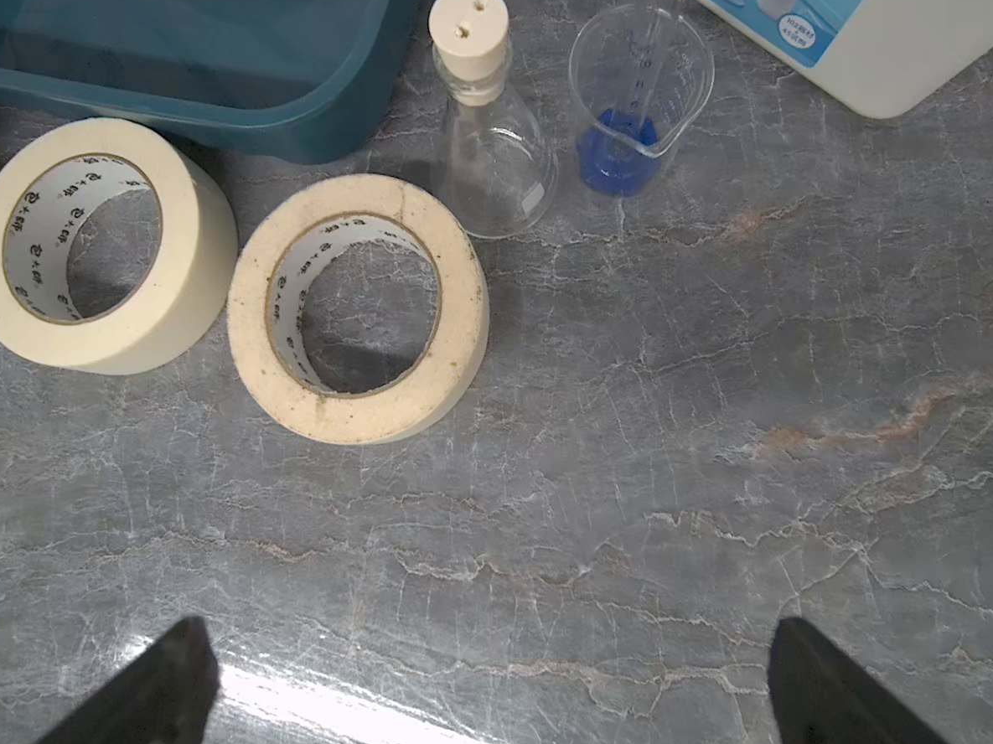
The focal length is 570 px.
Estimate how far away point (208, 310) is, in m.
0.29
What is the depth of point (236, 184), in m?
0.31
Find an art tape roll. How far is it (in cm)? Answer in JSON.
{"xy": [342, 212], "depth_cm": 26.5}
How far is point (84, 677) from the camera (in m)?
0.27
